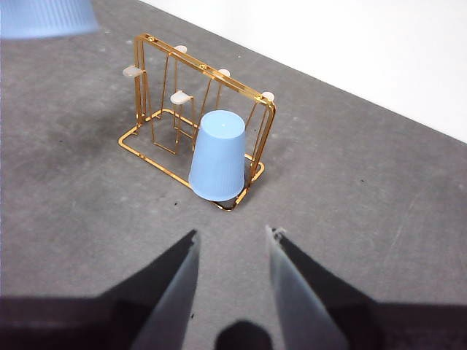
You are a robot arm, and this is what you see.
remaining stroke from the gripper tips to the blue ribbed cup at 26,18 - 9.1 inches
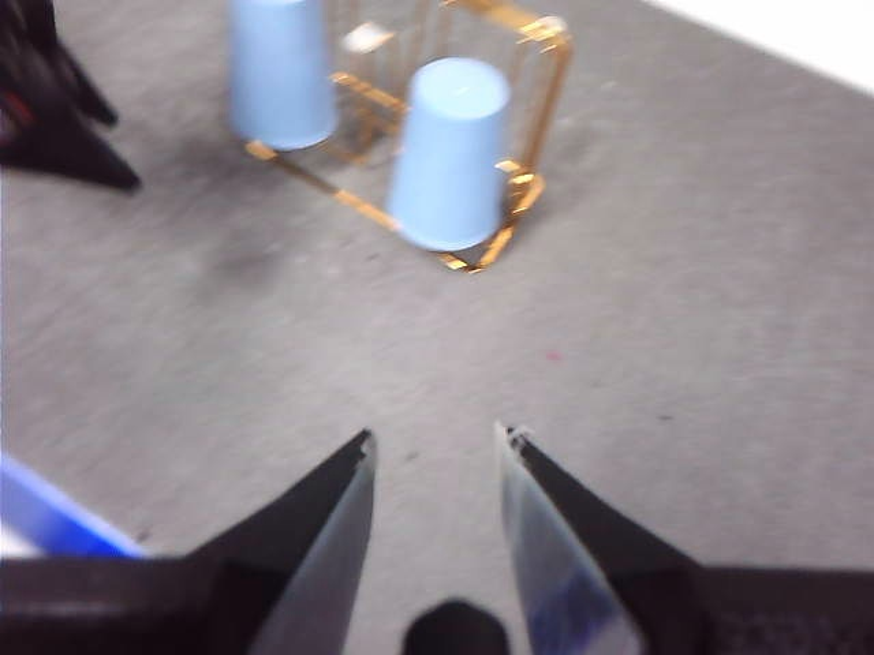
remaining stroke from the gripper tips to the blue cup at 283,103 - 13.5 inches
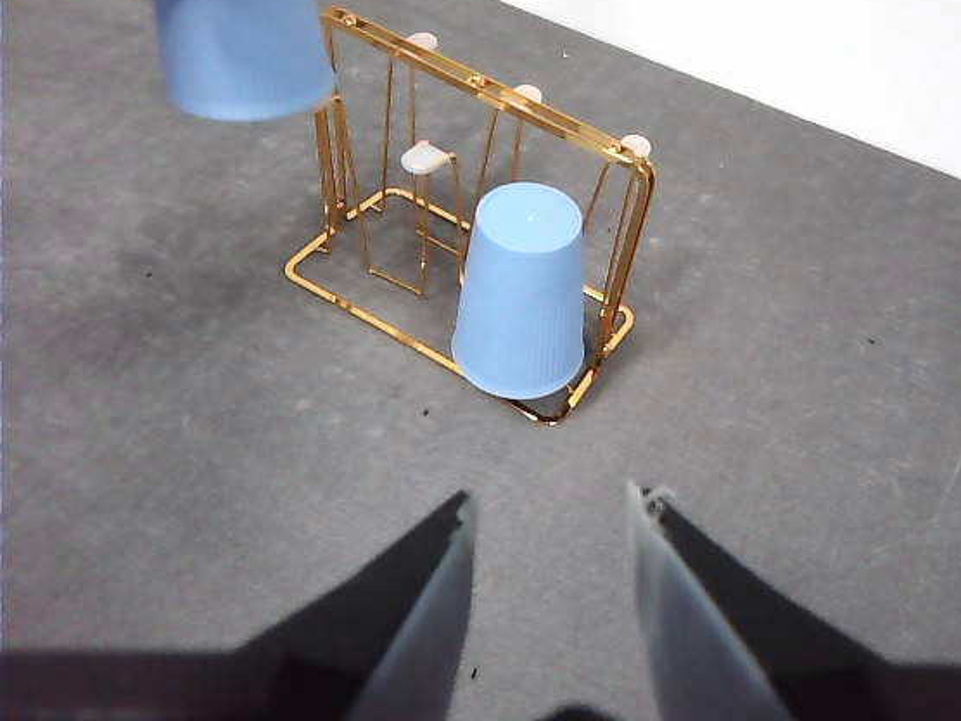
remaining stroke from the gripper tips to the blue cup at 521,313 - 10.9 inches
